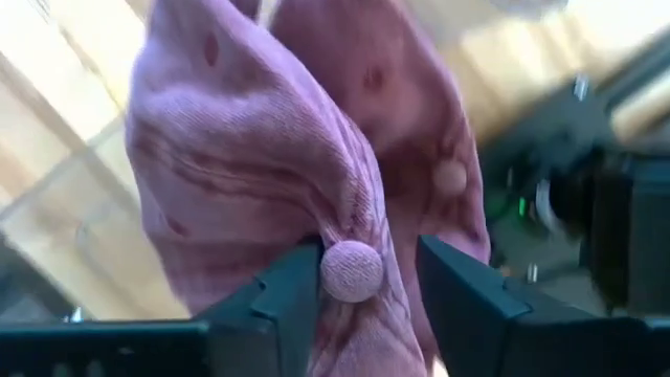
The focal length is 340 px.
What's the move from fingertips to the hat, per gripper axis? A rough figure will do.
Answer: 3 cm left; 3 cm up; 0 cm forward
How far apart are the fingertips and the cloth-covered button? A rough figure will do.
Answer: 2 cm
